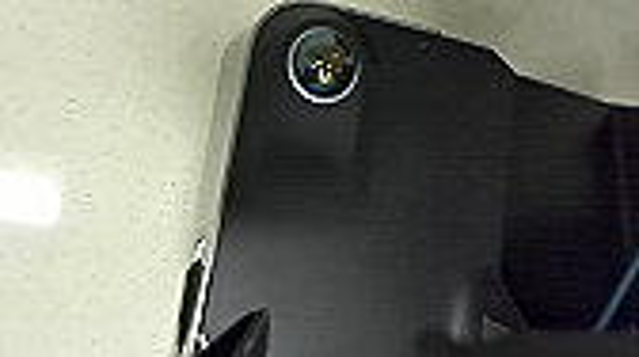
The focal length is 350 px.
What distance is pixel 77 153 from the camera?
47.1 centimetres

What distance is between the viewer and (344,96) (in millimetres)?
252

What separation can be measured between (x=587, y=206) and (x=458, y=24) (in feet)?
1.271

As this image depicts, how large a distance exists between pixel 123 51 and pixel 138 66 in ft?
0.090

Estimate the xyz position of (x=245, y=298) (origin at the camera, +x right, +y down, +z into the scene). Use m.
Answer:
(-0.050, 0.082, 0.235)

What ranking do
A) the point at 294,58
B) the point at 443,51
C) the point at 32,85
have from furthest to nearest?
the point at 32,85, the point at 443,51, the point at 294,58

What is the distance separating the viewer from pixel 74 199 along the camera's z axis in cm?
47.2

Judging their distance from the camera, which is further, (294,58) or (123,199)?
(123,199)

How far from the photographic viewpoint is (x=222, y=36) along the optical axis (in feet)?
1.660

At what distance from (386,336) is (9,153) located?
0.520 m

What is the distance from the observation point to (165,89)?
0.492 metres

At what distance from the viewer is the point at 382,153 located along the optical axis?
0.869 feet

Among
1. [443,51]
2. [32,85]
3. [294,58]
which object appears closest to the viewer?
[294,58]

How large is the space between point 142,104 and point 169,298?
0.922ft

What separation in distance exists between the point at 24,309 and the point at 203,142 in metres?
0.324

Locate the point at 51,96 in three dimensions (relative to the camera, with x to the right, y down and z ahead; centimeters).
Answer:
(-35.9, -11.0, 46.2)

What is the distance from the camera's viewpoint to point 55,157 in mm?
465

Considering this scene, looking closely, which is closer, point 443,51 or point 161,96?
point 443,51

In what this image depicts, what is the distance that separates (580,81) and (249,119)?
28.47 inches

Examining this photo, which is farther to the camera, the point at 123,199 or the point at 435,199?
the point at 123,199

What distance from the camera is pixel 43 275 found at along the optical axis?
0.466 m

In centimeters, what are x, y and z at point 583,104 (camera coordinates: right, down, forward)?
(29.0, -8.2, 37.9)

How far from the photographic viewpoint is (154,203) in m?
0.493
